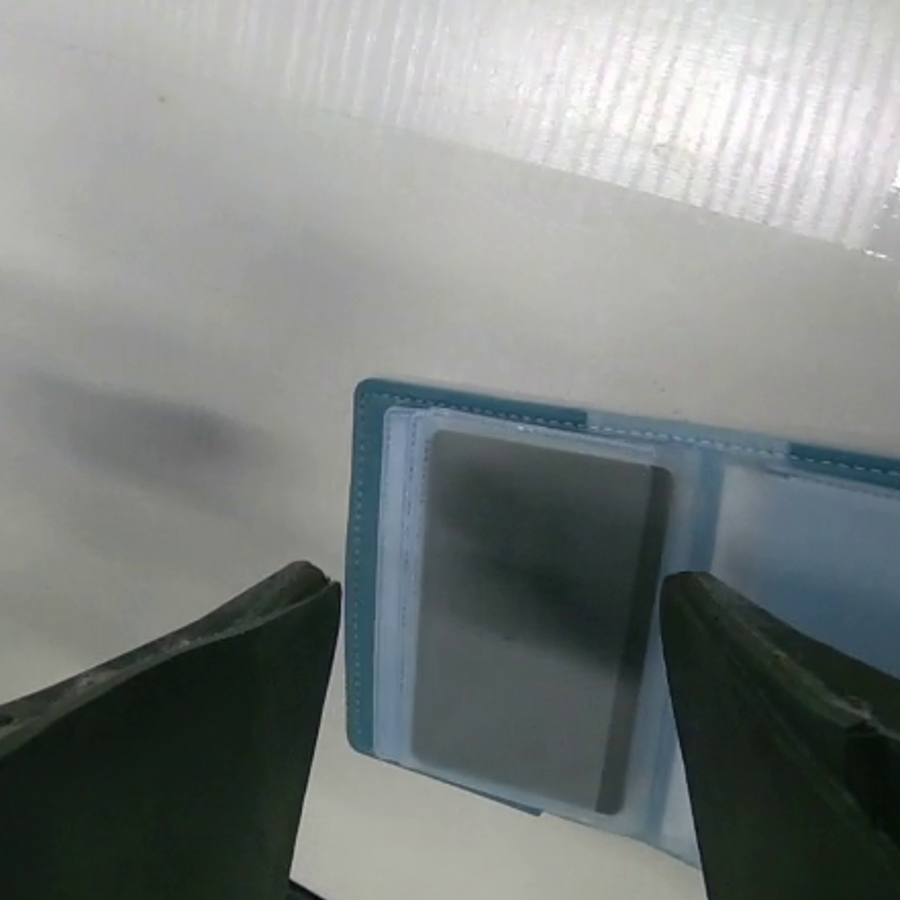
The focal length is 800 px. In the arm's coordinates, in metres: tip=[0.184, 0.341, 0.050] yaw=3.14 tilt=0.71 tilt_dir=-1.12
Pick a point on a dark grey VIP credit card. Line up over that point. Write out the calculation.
Dark grey VIP credit card: at (543, 539)
Spot straight below the gripper: (553, 530)
Gap right in the image: about -0.002 m
Gap up in the image: about -0.002 m
Image right, in the arm's axes = (cos(yaw), sin(yaw)) = (cos(3.14), sin(3.14)) = (-1.000, 0.002)
Image up, in the arm's axes = (-sin(yaw), cos(yaw)) = (-0.002, -1.000)
Move = gap right * image right + gap up * image up = -0.002 * (-1.000, 0.002) + (-0.002) * (-0.002, -1.000) = (0.002, 0.002) m
Target = tip + move = (0.184, 0.341) + (0.002, 0.002) = (0.186, 0.343) m
Distance to move = sqrt(0.002^2 + 0.002^2) = 0.003 m
Lined up before the move (within 0.02 m)? 0.003 < 0.02, so yes
